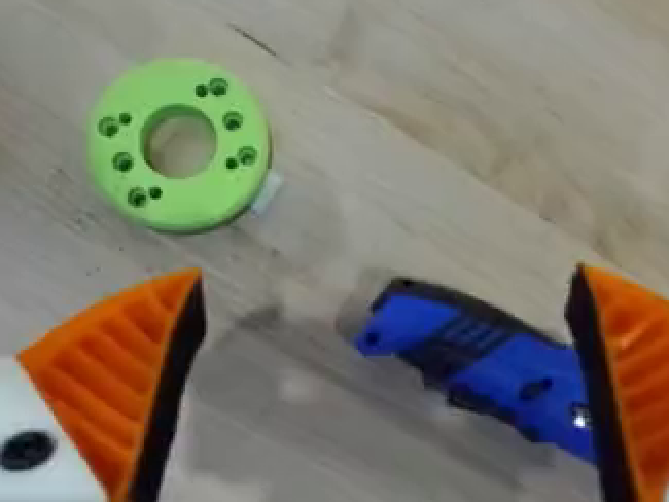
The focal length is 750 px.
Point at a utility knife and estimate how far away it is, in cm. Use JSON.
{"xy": [472, 361], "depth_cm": 36.9}
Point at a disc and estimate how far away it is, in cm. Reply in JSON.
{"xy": [180, 145], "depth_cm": 39.4}
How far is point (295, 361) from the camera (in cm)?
39.3
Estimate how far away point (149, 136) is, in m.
0.386
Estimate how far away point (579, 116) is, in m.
0.432
